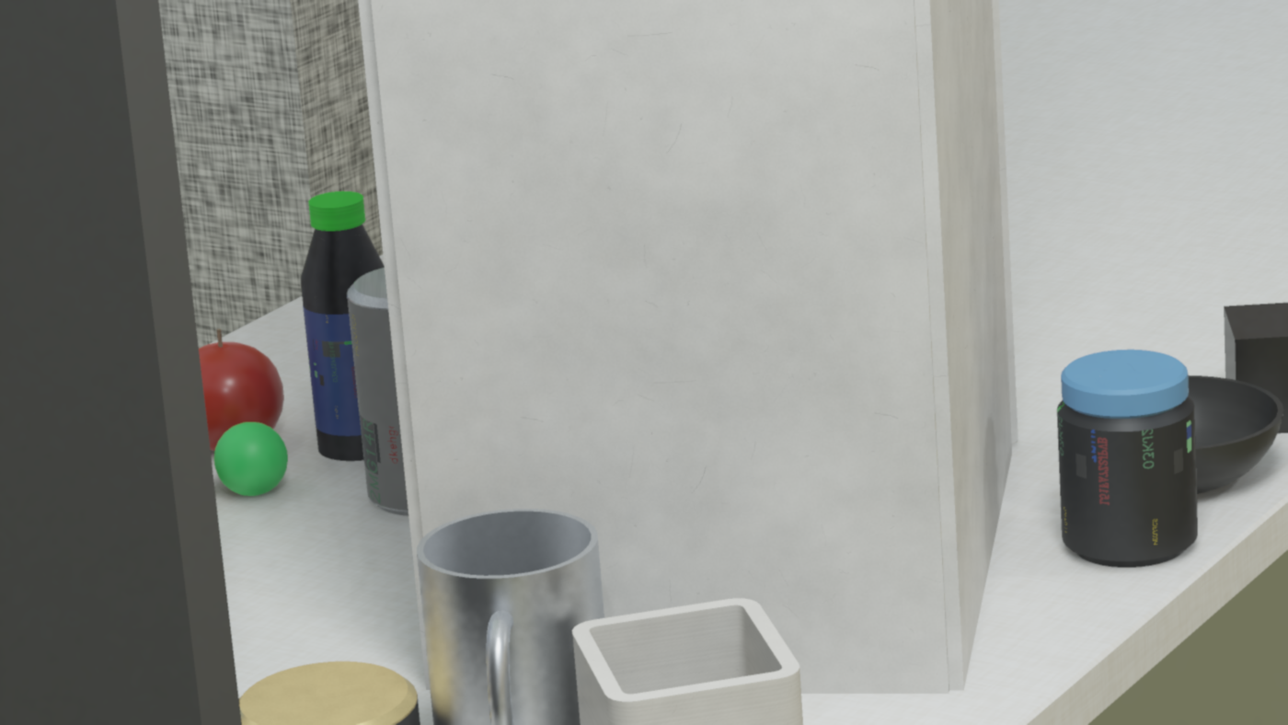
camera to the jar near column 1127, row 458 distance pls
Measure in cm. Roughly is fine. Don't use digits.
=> Two hundred centimetres
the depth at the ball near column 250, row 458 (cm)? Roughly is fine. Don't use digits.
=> Two hundred eighteen centimetres
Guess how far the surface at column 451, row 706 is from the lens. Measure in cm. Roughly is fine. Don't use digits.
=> One hundred eighty-three centimetres
